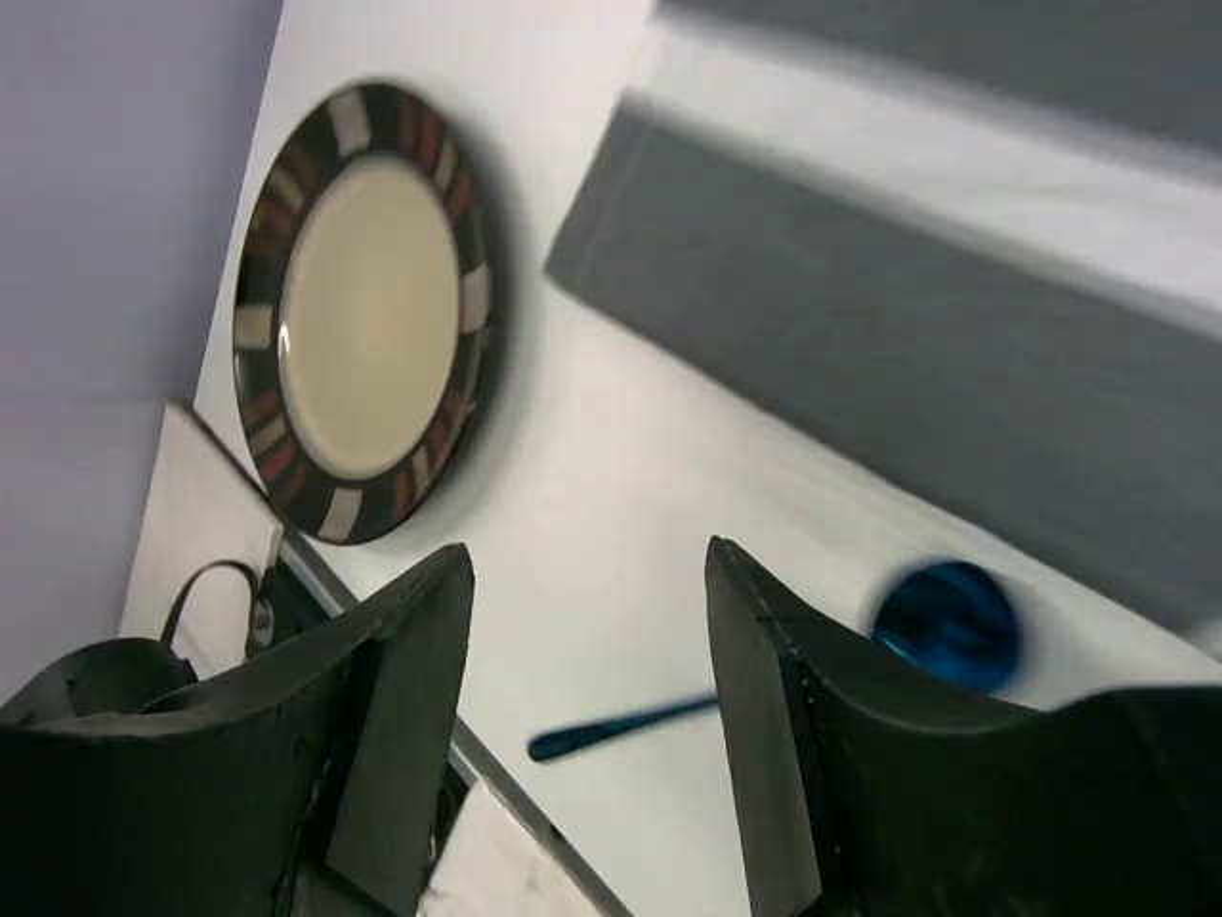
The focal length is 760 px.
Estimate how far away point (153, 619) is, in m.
0.566
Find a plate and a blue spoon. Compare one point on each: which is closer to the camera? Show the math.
Plate: pixel (367, 276), depth ≈ 37.9 cm
Blue spoon: pixel (558, 744), depth ≈ 30.2 cm
Depths: 30.2 < 37.9
Answer: blue spoon
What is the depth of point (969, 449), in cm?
20.4
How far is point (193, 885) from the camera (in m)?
0.058
